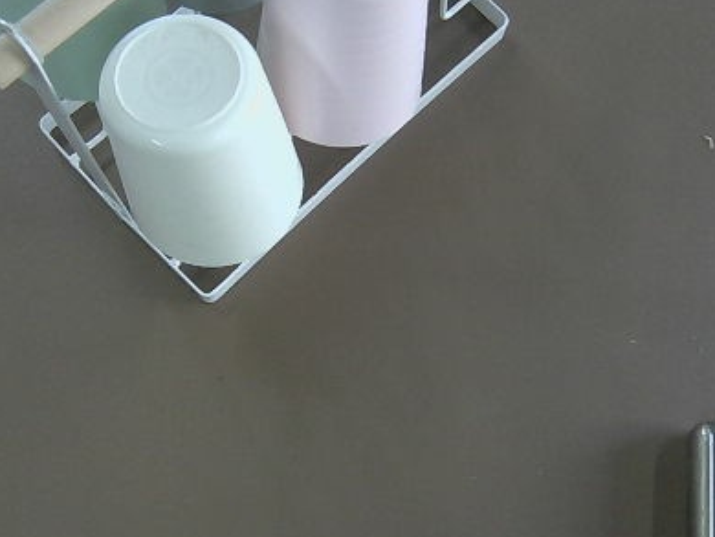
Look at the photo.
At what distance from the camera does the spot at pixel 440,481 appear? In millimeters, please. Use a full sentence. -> Relative to the camera, the spot at pixel 440,481 sits at a depth of 422 mm.
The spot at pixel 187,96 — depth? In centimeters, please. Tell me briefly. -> The depth of the spot at pixel 187,96 is 29.3 cm.
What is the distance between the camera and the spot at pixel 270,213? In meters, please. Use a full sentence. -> Seen from the camera, the spot at pixel 270,213 lies at a depth of 0.344 m.
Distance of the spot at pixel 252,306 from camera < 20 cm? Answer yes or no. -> no
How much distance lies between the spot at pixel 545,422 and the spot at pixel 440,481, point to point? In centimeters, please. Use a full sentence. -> A string stretched from the spot at pixel 545,422 to the spot at pixel 440,481 would measure 6.1 cm.
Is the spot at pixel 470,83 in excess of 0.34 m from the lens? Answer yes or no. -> yes
